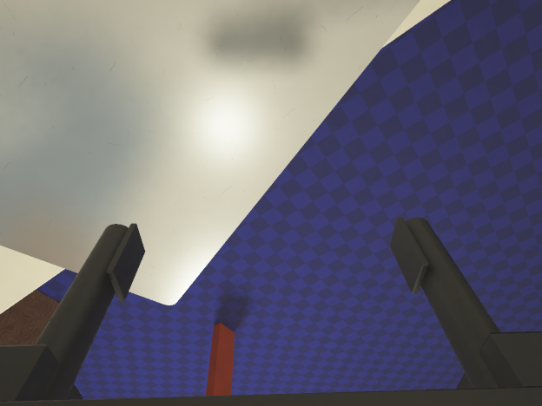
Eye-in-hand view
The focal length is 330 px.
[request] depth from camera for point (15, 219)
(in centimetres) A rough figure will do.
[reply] Roughly 30 cm.
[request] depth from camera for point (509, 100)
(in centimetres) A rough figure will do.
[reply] Roughly 88 cm.
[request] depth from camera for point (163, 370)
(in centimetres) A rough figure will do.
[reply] Roughly 160 cm.
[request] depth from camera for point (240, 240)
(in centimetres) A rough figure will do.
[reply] Roughly 113 cm.
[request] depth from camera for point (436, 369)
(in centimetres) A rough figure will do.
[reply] Roughly 170 cm.
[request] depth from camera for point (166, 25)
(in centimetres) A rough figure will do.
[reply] Roughly 22 cm.
